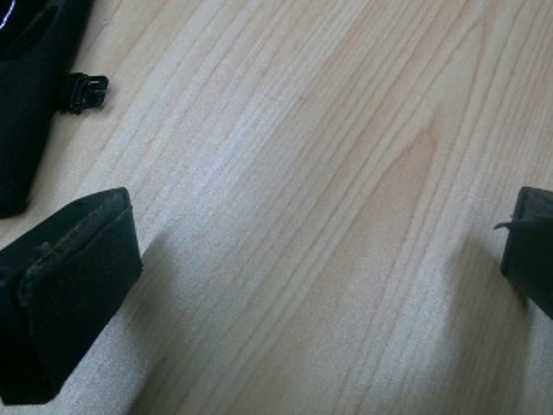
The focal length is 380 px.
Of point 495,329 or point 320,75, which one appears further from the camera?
point 320,75

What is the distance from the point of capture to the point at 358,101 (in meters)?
0.12

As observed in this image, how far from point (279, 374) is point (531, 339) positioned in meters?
0.06

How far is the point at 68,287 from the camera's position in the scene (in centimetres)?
6.3

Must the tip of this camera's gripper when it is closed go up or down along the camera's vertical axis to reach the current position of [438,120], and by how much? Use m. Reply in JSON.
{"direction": "up", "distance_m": 0.029}

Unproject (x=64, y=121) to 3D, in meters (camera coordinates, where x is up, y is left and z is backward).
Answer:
(0.026, 0.065, -0.118)

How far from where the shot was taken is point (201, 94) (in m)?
0.12

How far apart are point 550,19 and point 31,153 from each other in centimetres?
17.6

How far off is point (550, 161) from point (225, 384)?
111mm

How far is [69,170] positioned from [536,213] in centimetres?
12.0

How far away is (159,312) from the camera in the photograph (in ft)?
0.31

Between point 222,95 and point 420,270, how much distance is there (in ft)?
0.26

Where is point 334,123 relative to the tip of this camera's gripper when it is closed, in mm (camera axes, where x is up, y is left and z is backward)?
(28, -3, -4)

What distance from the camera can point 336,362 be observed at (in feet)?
0.29

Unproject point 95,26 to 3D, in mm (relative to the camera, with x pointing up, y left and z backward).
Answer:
(63, 63, -133)

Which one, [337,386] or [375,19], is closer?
[337,386]

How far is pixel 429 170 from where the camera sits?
108 mm

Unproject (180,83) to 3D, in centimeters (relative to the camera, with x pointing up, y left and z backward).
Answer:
(4.0, 3.1, -12.3)

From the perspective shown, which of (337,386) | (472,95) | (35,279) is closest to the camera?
(35,279)

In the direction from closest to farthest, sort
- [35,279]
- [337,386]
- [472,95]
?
[35,279], [337,386], [472,95]

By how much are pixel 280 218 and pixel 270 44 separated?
0.208 ft

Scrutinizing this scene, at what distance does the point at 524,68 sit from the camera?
121 millimetres

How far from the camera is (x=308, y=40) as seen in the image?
5.04 inches

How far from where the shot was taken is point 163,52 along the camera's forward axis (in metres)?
0.13

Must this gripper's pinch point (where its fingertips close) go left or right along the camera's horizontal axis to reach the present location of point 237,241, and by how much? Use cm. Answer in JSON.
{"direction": "left", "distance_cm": 2.6}

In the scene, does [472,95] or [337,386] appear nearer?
[337,386]

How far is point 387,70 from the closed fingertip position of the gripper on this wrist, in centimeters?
5.4
